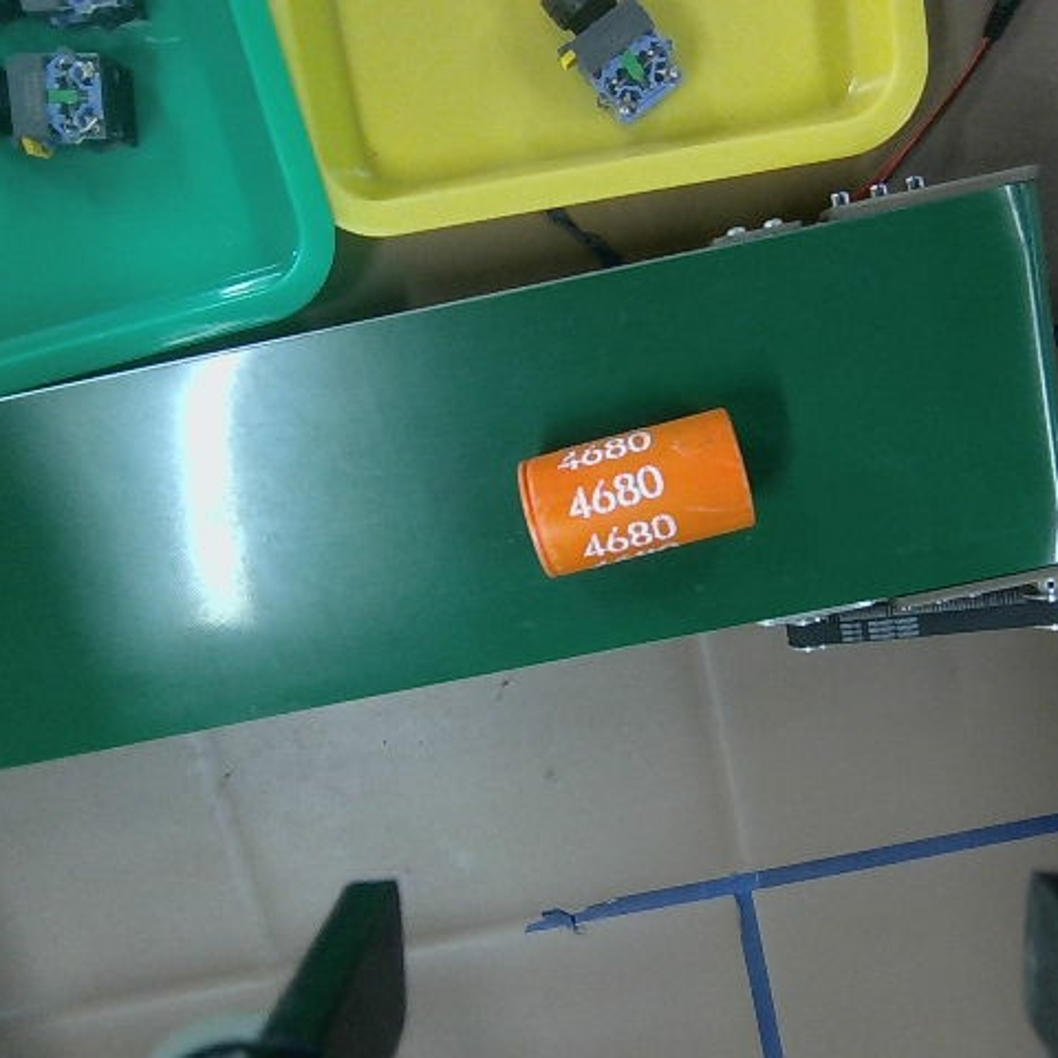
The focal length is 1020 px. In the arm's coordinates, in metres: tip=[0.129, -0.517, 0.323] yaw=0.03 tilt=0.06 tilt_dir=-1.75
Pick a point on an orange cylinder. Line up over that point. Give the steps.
Orange cylinder: pixel (620, 497)
Where the gripper would land: (672, 581)
Gap right in the image ≈ -0.019 m
Gap up in the image ≈ 0.040 m
Image right, in the arm's axes = (cos(yaw), sin(yaw)) = (cos(0.03), sin(0.03)) = (1.000, 0.030)
Image up, in the arm's axes = (-sin(yaw), cos(yaw)) = (-0.030, 1.000)
Move = gap right · image right + gap up · image up = -0.019 · (1.000, 0.030) + 0.040 · (-0.030, 1.000) = (-0.020, 0.039) m
Target = tip + move = (0.129, -0.517) + (-0.020, 0.039) = (0.109, -0.478) m
Distance to move = √((-0.020)² + 0.039²) = 0.044 m
Lined up to begin with (within 0.02 m)? 0.044 ≥ 0.02, so no
